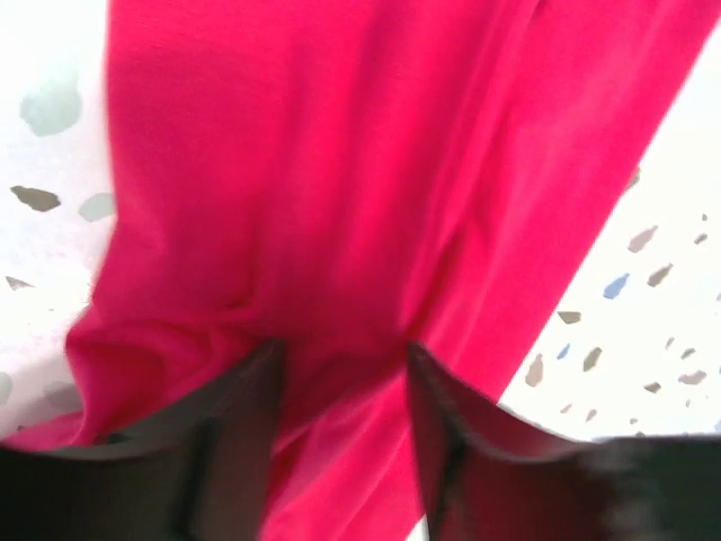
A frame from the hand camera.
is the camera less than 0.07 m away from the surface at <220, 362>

no

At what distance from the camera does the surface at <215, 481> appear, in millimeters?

78

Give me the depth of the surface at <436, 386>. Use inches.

3.9

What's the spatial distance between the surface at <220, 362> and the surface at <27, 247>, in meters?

0.062

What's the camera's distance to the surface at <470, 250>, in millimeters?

154

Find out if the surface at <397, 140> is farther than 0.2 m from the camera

no

